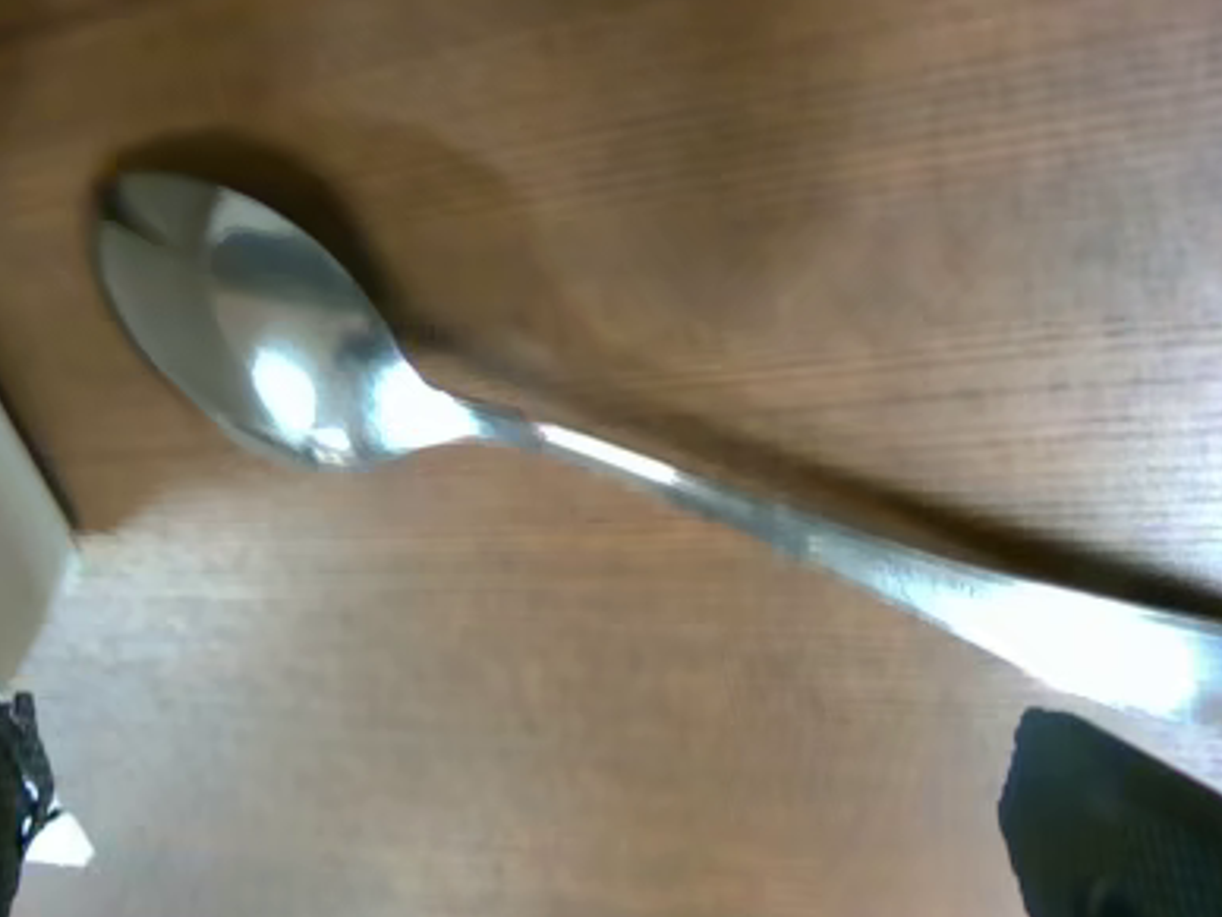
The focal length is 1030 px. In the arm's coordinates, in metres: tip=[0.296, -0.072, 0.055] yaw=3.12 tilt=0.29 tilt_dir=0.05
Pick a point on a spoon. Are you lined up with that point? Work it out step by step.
Spoon: at (244, 307)
Where the gripper would land: (640, 430)
Offset right in the image ≈ -0.060 m
Offset up in the image ≈ 0.015 m
Image right, in the arm's axes = (cos(yaw), sin(yaw)) = (cos(3.12), sin(3.12)) = (-1.000, 0.022)
Image up, in the arm's axes = (-sin(yaw), cos(yaw)) = (-0.022, -1.000)
Move = offset right × image right + offset up × image up = -0.060 × (-1.000, 0.022) + 0.015 × (-0.022, -1.000) = (0.060, -0.016) m
Target = tip + move = (0.296, -0.072) + (0.060, -0.016) = (0.356, -0.088) m
Length of the move = √(0.060² + (-0.016)²) = 0.062 m
Lined up (within 0.02 m)? 0.062 ≥ 0.02, so no
